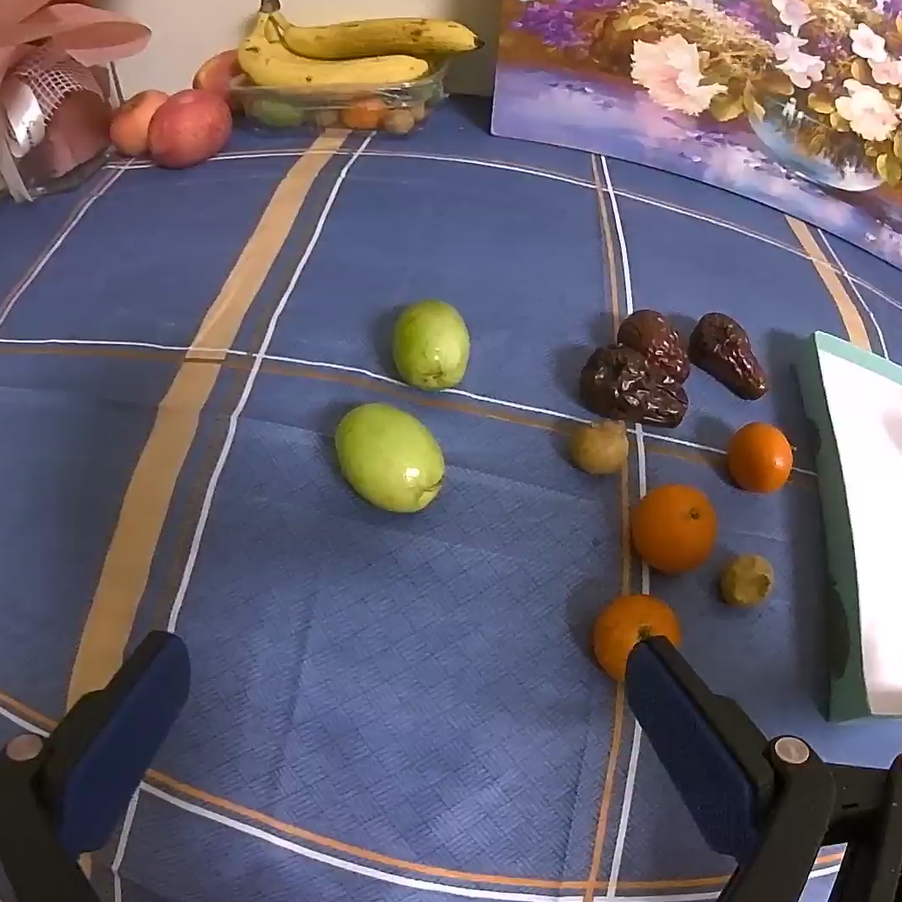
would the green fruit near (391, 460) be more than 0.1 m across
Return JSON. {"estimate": false}
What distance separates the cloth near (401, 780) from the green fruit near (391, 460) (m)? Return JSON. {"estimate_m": 0.127}
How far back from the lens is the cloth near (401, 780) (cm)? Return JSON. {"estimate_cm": 18.0}
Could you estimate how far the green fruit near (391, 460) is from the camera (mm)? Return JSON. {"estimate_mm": 208}
